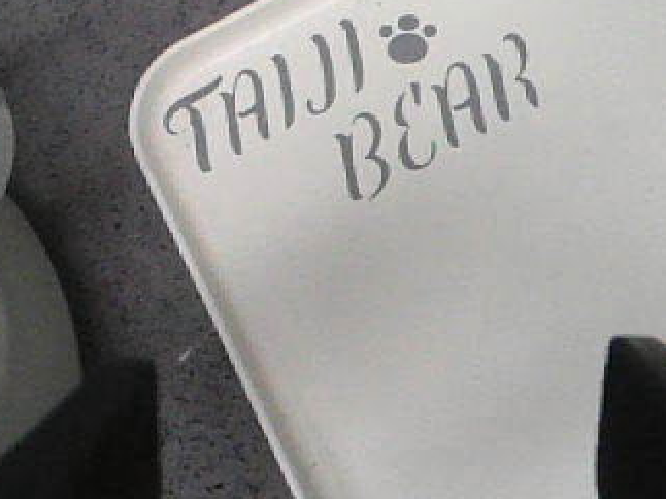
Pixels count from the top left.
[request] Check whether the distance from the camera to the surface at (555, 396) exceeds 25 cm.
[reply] yes
